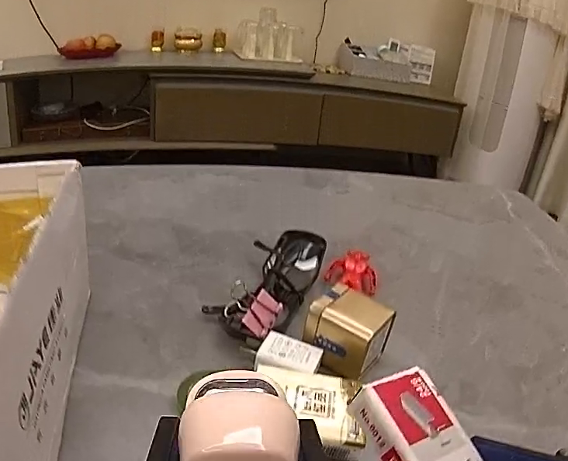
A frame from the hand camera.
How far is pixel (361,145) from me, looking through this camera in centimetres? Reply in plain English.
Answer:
It's 176.1 cm away.
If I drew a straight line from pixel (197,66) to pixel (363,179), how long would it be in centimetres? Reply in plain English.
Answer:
Estimated: 102.0 cm.
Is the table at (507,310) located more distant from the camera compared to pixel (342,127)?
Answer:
No
